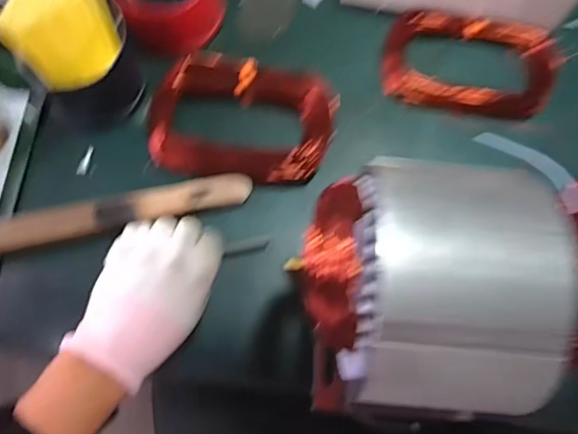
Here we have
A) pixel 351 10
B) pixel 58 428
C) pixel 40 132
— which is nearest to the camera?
pixel 58 428

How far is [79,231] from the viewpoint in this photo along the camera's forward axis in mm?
432

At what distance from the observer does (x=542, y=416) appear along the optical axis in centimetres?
43.4

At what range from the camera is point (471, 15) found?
20.04 inches

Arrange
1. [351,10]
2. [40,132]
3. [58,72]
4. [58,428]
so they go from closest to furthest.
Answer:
1. [58,428]
2. [58,72]
3. [40,132]
4. [351,10]

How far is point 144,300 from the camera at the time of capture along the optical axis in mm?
349

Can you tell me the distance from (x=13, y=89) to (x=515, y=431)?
62.2 centimetres

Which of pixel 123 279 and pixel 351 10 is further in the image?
pixel 351 10

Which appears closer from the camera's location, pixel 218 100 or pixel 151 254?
pixel 151 254

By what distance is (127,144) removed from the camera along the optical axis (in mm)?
480

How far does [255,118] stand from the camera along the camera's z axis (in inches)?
19.25

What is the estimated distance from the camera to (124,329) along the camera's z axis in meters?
0.342

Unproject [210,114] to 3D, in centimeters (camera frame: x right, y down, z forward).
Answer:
(-8.2, -10.7, 47.9)

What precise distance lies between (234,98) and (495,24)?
29.0 cm

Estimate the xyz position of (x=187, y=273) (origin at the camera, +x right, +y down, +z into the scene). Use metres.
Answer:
(-0.079, 0.044, 0.359)

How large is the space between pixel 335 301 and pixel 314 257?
0.027 m

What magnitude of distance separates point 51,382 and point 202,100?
292mm

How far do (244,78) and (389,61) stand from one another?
15.5cm

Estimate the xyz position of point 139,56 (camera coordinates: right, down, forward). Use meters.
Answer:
(-0.159, -0.171, 0.488)

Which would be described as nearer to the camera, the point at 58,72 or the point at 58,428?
the point at 58,428

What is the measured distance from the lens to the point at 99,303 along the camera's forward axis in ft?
1.163

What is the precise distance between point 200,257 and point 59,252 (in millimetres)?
168

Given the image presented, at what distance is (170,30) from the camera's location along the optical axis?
19.17 inches
